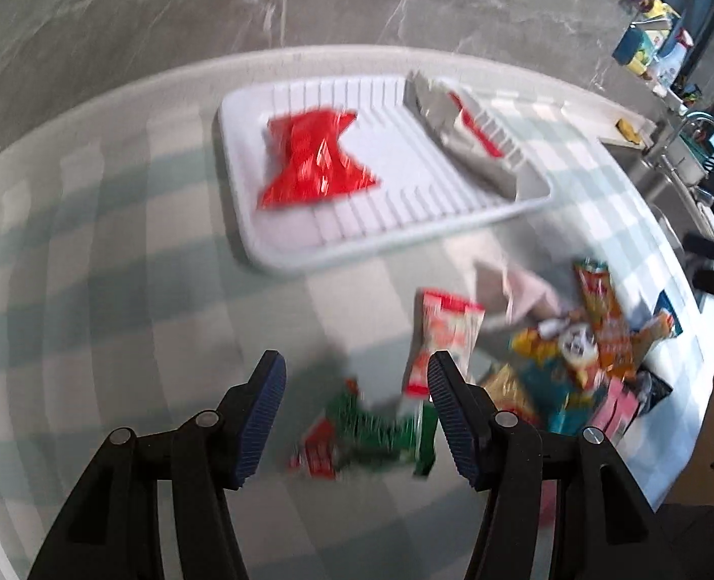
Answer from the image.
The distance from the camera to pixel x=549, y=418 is 163 millimeters.
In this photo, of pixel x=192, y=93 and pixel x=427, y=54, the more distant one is pixel x=427, y=54.
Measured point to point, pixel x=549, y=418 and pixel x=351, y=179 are 203 millimeters apart.
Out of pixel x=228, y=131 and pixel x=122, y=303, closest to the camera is pixel x=122, y=303.
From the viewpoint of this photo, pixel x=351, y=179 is 191 millimeters away.
